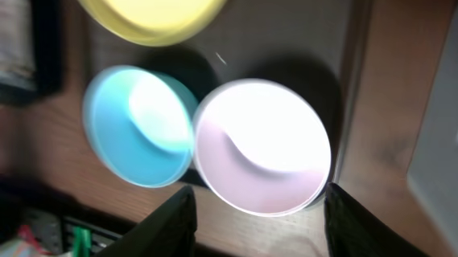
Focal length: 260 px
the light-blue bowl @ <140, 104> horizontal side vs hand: Left.
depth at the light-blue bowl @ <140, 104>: 29.3 cm.
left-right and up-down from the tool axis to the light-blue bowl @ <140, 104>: Left 13.0 cm / down 4.4 cm.
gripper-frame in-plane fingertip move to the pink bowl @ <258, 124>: Right 0.3 cm / down 4.9 cm.
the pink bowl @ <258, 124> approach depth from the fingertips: 16.0 cm.
